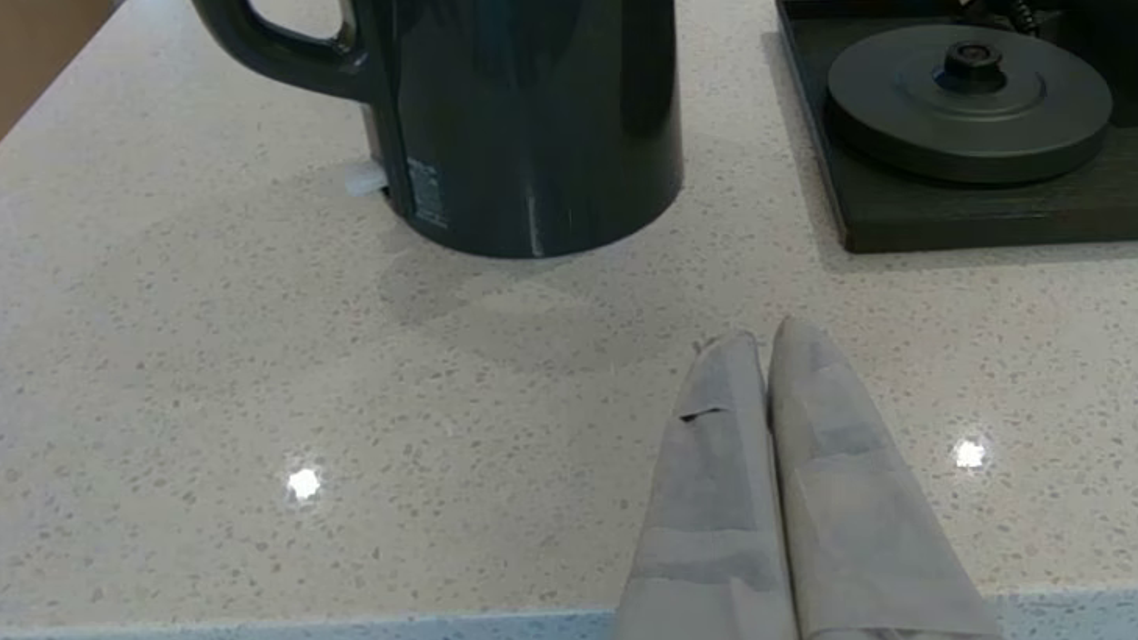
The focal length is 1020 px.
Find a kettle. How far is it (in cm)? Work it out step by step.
Pixel: (515, 35)
Opposite edges: (228, 53), (676, 53)
Apparent size = 676 - 228 = 448 px
Physical size ≈ 16.8 cm
Distance = focal length * physical size / apparent size = 1020 * 16.8 / 448 = 38.2 cm
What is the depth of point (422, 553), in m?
0.33
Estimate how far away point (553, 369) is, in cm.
39.4
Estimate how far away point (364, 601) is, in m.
0.32
